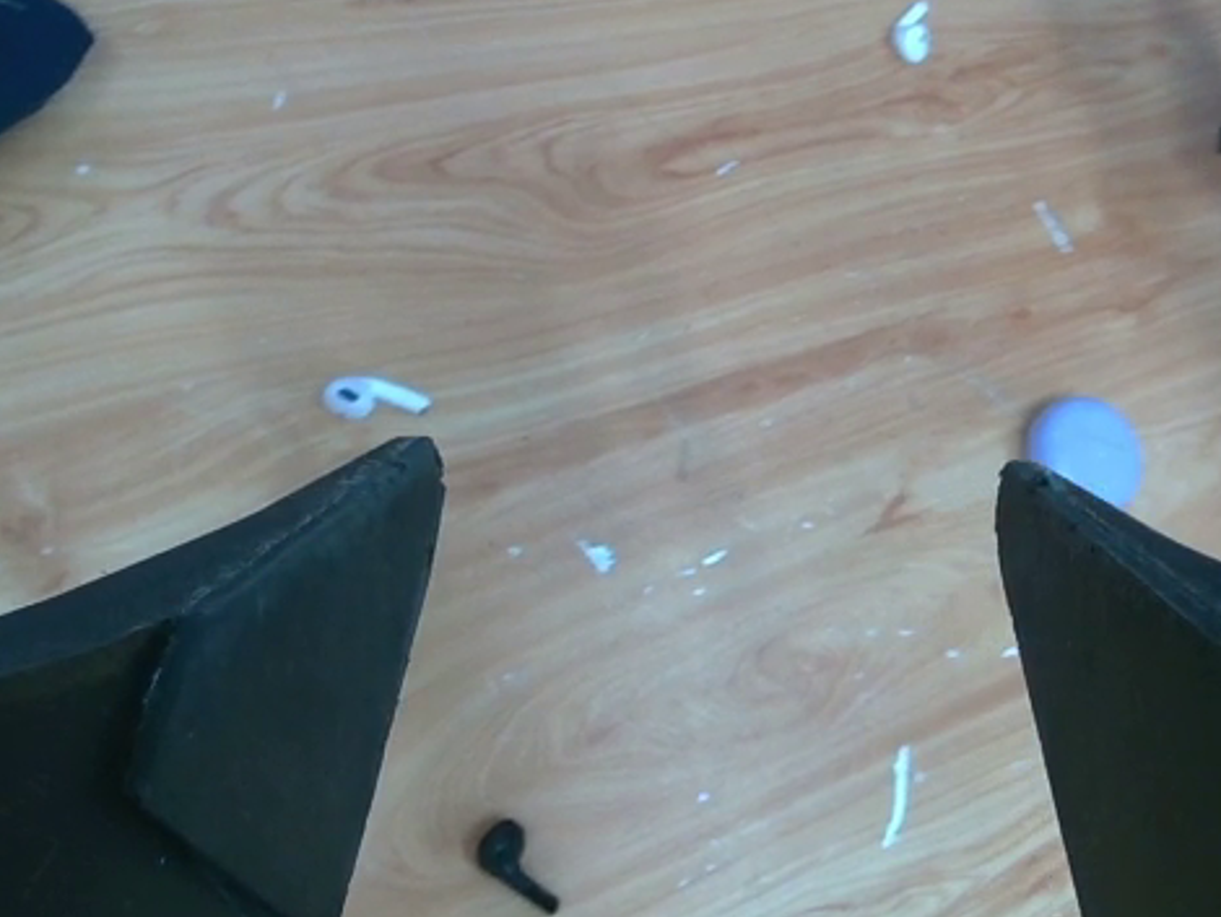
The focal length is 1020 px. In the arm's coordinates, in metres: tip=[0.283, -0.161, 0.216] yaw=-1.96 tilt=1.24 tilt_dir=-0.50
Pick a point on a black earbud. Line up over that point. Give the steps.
Black earbud: pixel (505, 861)
Where the gripper would land: (506, 598)
Gap right in the picture ≈ 0.007 m
Gap up in the picture ≈ -0.077 m
Picture right, in the arm's axes = (cos(yaw), sin(yaw)) = (cos(-1.96), sin(-1.96)) = (-0.379, -0.925)
Picture up, in the arm's axes = (-sin(yaw), cos(yaw)) = (0.925, -0.379)
Move = gap right · picture right + gap up · picture up = 0.007 · (-0.379, -0.925) + (-0.077) · (0.925, -0.379) = (-0.074, 0.023) m
Goal = tip + move = (0.283, -0.161) + (-0.074, 0.023) = (0.209, -0.138) m
Distance to move = √((-0.074)² + 0.023²) = 0.077 m
Lined up to begin with (within 0.02 m)? 0.077 ≥ 0.02, so no
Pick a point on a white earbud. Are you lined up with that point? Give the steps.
White earbud: pixel (380, 398)
Where the gripper would land: (506, 598)
Gap right in the picture ≈ -0.048 m
Gap up in the picture ≈ 0.060 m
Picture right, in the arm's axes = (cos(yaw), sin(yaw)) = (cos(-1.96), sin(-1.96)) = (-0.379, -0.925)
Picture up, in the arm's axes = (-sin(yaw), cos(yaw)) = (0.925, -0.379)
Move = gap right · picture right + gap up · picture up = -0.048 · (-0.379, -0.925) + 0.060 · (0.925, -0.379) = (0.074, 0.022) m
Goal = tip + move = (0.283, -0.161) + (0.074, 0.022) = (0.357, -0.139) m
Distance to move = √(0.074² + 0.022²) = 0.077 m
Lined up (within 0.02 m)? 0.077 ≥ 0.02, so no
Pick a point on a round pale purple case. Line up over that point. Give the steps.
Round pale purple case: pixel (1087, 448)
Where the gripper would land: (506, 598)
Gap right in the picture ≈ 0.221 m
Gap up in the picture ≈ 0.071 m
Picture right, in the arm's axes = (cos(yaw), sin(yaw)) = (cos(-1.96), sin(-1.96)) = (-0.379, -0.925)
Picture up, in the arm's axes = (-sin(yaw), cos(yaw)) = (0.925, -0.379)
Move = gap right · picture right + gap up · picture up = 0.221 · (-0.379, -0.925) + 0.071 · (0.925, -0.379) = (-0.018, -0.231) m
Goal = tip + move = (0.283, -0.161) + (-0.018, -0.231) = (0.265, -0.392) m
Distance to move = √((-0.018)² + (-0.231)²) = 0.232 m
Lined up to begin with (within 0.02 m)? 0.232 ≥ 0.02, so no
